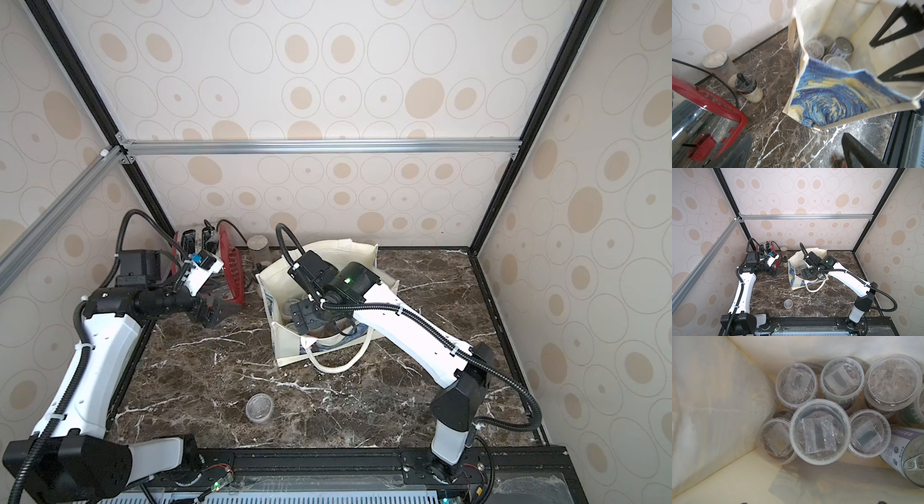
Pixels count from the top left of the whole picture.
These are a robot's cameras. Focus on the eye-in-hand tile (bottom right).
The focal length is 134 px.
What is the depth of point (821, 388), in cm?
21.2
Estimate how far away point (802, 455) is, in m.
0.148
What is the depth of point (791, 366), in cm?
20.5
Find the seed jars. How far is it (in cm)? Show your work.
Position in the image: (819, 432)
Edges: (789, 432), (851, 432)
Size in pixels = 851 - 789 = 62 px
Physical size ≈ 6.8 cm
Distance from the camera = focal length * physical size / size in pixels = 134 * 6.8 / 62 = 14.7 cm
